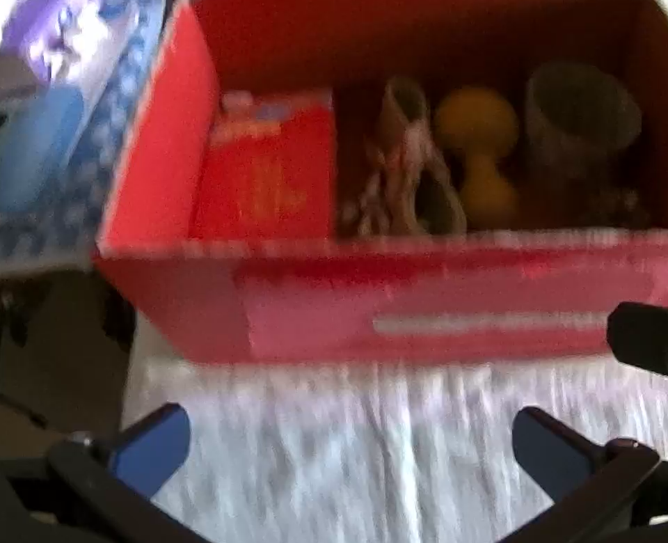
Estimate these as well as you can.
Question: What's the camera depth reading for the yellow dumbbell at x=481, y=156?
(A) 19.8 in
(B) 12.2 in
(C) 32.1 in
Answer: B

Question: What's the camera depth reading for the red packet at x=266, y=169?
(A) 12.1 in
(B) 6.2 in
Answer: A

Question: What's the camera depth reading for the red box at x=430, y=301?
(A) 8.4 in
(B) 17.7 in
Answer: A

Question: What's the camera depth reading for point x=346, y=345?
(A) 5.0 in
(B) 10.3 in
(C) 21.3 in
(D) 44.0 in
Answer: B

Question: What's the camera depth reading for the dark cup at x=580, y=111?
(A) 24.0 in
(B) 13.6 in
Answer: B

